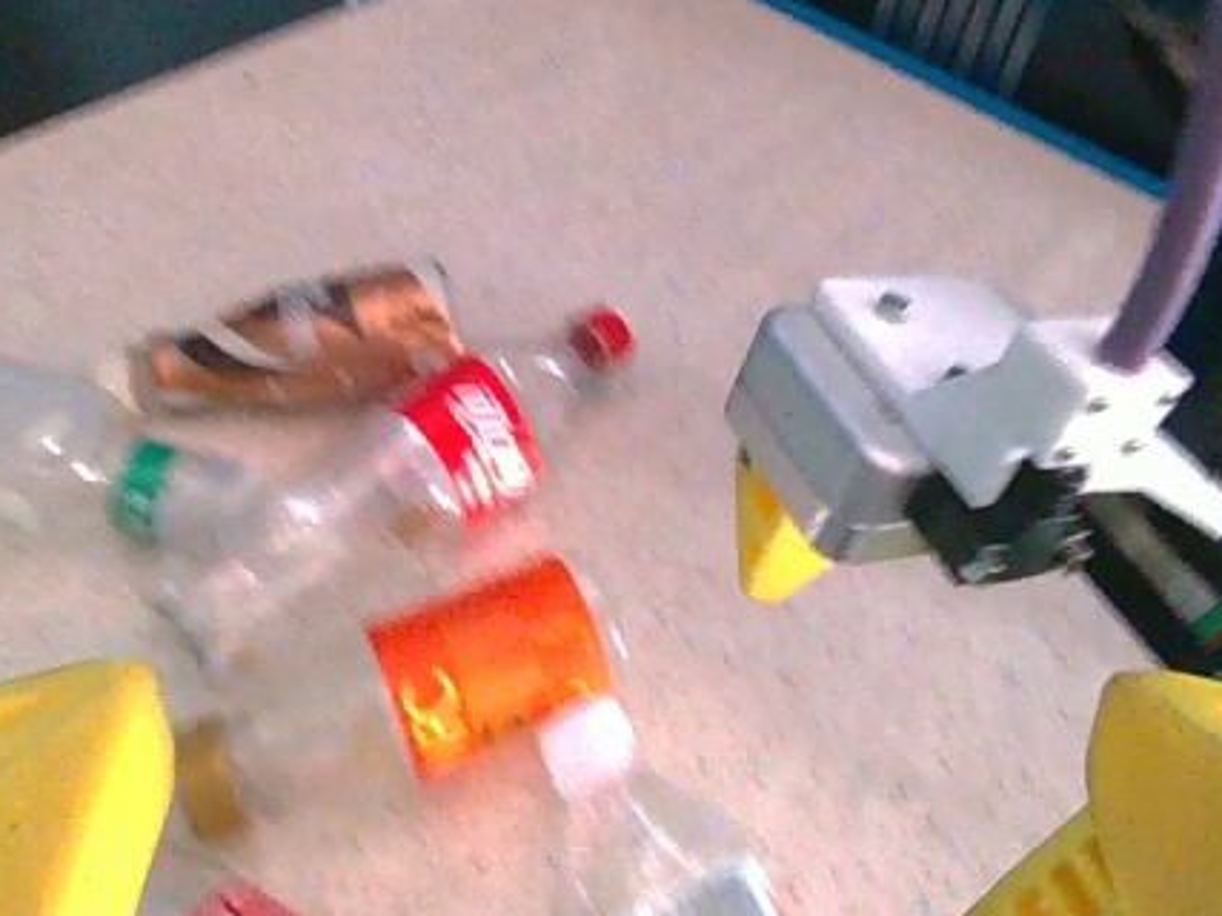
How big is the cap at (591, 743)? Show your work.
Actual size ≈ 3.3 cm
Opposite edges: (547, 766), (631, 723)
Apparent size = √((631 − 547)² + (766 − 723)²) = 94 px
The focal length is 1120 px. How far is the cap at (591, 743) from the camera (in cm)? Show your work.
Distance = focal length × actual size ÷ apparent size = 1120 × 3.3 ÷ 94 = 39.3 cm
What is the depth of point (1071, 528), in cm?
17.6
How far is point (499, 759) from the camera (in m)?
0.418
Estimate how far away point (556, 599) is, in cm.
40.0
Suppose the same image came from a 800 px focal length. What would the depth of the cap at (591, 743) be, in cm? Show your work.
Distance = focal length × actual size ÷ apparent size = 800 × 3.3 ÷ 94 = 28.1 cm
